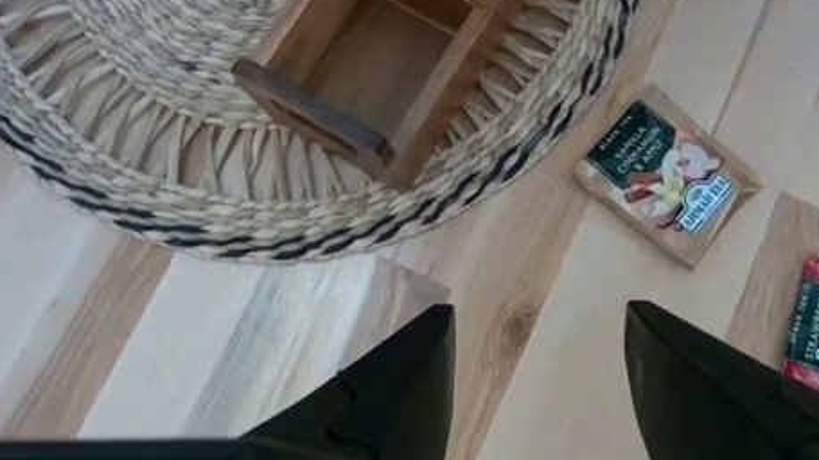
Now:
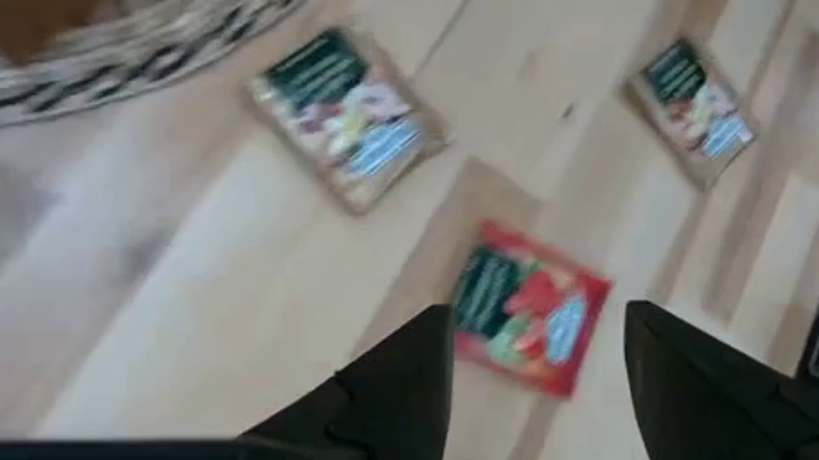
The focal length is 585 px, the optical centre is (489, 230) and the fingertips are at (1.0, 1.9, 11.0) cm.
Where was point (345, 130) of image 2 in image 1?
[667, 193]
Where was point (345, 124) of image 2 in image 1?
[666, 188]
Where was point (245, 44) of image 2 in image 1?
[566, 133]
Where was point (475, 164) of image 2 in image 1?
[787, 203]
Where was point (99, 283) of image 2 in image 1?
[490, 354]
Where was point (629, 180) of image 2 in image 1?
out of view
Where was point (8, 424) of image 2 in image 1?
out of view
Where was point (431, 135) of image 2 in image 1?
[743, 183]
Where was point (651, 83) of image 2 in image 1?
out of view
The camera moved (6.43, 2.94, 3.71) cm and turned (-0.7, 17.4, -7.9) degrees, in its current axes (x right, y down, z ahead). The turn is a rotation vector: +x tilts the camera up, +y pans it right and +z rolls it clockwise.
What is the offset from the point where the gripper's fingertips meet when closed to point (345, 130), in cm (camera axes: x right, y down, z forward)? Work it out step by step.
Same point in image 1: (667, 193)
Lens distortion: small
With the camera's turn undone = (667, 193) rotated by (0.7, -17.4, 7.9) degrees = (488, 199)
Parallax in x = 488 − 345 = 143 px
Pixels from centre = 488 − 489 = -1 px
Depth = (focal length × move right − pixels from centre × move ahead) ÷ parallax = (585 × 6.43 − (-1) × 3.71) ÷ 143 = (3761.55 − (-3.71)) ÷ 143 = 3765.26 ÷ 143 = 26.3 cm
Right of the camera = (x − centre x) × depth ÷ focal length = (345 − 489) × 26.3 ÷ 585 = -6.5 cm
Down from the camera = (y − centre y) × depth ÷ focal length = (130 − 230) × 26.3 ÷ 585 = -4.5 cm
From the fingertips = (right, down, depth) − fingertips = (-6.5, -4.5, 26.3) − (1.0, 1.9, 11.0) = (-7.5, -6.4, 15.3) cm
Between the fingers? no
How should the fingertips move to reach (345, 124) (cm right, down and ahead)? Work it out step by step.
Same point in image 1: (666, 188)
Lens distortion: small
With the camera's turn undone = (666, 188) rotated by (0.7, -17.4, 7.9) degrees = (488, 194)
Parallax in x = 488 − 345 = 143 px
Pixels from centre = 488 − 489 = -1 px
Depth = (focal length × move right − pixels from centre × move ahead) ÷ parallax = (585 × 6.43 − (-1) × 3.71) ÷ 143 = (3761.55 − (-3.71)) ÷ 143 = 3765.26 ÷ 143 = 26.3 cm
Right of the camera = (x − centre x) × depth ÷ focal length = (345 − 489) × 26.3 ÷ 585 = -6.5 cm
Down from the camera = (y − centre y) × depth ÷ focal length = (124 − 230) × 26.3 ÷ 585 = -4.8 cm
From the fingertips = (right, down, depth) − fingertips = (-6.5, -4.8, 26.3) − (1.0, 1.9, 11.0) = (-7.5, -6.7, 15.3) cm
Between the fingers? no
